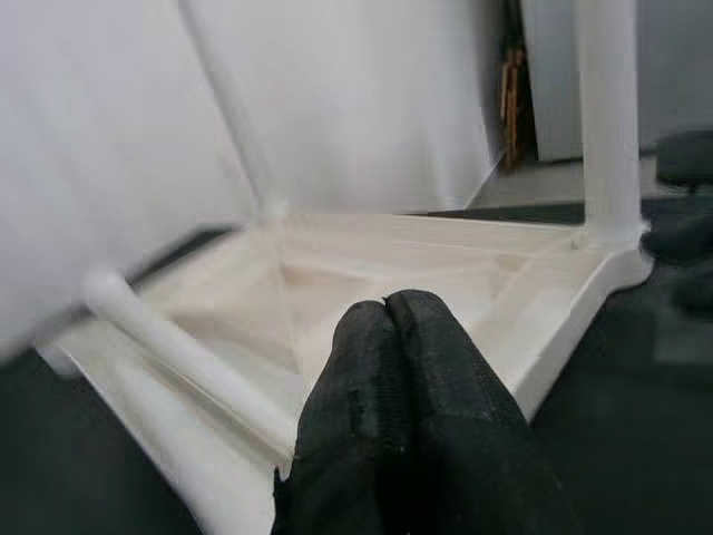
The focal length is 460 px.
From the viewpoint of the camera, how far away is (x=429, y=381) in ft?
0.21

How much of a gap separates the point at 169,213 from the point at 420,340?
0.79 metres

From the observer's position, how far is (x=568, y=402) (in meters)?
0.28

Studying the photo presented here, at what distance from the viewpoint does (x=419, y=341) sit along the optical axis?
0.07 metres

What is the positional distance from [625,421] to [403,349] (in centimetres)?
24.9

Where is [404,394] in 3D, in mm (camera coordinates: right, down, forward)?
(7, 19, 66)

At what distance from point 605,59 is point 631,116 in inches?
1.84

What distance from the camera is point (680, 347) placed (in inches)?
11.45

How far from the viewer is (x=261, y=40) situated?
83.8cm

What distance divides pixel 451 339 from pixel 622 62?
1.115 ft

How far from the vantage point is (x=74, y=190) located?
663 mm

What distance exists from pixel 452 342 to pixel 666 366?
28.0cm

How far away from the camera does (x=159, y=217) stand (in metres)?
0.76

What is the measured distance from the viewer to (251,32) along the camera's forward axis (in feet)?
2.70

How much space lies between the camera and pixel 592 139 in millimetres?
351

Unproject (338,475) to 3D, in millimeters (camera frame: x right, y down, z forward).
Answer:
(-3, 29, 62)

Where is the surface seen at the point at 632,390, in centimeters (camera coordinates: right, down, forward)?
(16.6, 7.6, 27.5)
